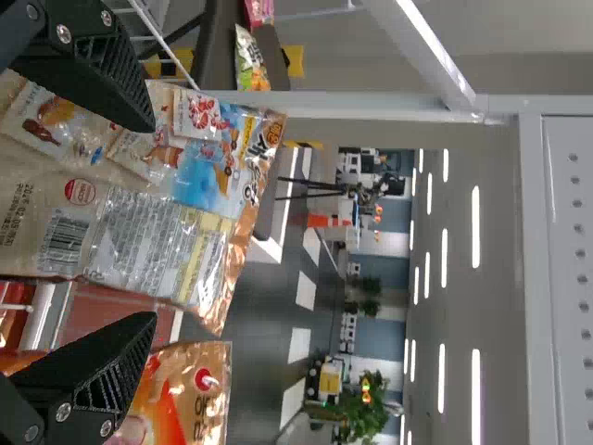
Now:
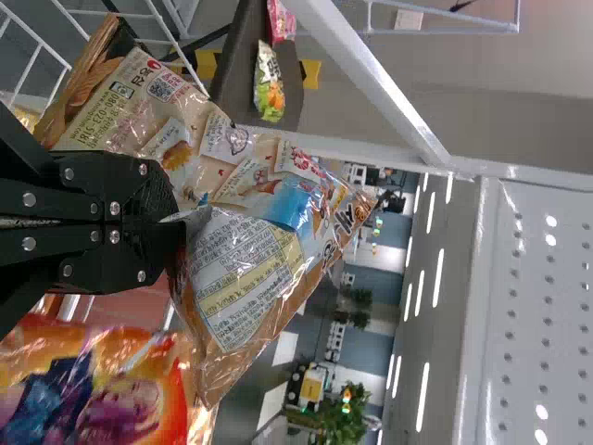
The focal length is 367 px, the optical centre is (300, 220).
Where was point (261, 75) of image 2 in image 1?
[242, 62]
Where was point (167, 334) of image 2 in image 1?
[151, 355]
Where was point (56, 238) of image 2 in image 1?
out of view
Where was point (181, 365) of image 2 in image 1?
[172, 390]
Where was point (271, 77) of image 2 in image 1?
[252, 63]
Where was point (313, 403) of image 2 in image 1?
[333, 396]
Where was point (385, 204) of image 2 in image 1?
[385, 187]
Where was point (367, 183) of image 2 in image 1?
[363, 171]
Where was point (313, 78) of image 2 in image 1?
[297, 64]
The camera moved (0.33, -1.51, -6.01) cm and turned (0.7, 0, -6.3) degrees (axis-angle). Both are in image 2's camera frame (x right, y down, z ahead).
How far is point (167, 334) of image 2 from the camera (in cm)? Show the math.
Match in image 1: (151, 355)
Lens distortion: small
With the camera's turn undone = (151, 355) rotated by (-0.7, 0, 6.3) degrees = (136, 343)
Shift in x = 136 - 167 = -31 px
Pixels from centre = 136 - 300 = -164 px
Depth = (focal length · move right - pixels from centre · move ahead) / shift = (367 · 0.33 - (-164) · (-6.01)) / (-31) = (121.11 - 985.64) / (-31) = -864.53 / (-31) = 27.9 cm
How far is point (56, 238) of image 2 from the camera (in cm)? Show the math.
Match in image 1: out of view, so can't triangulate
Estimated depth ≈ 10.5 cm
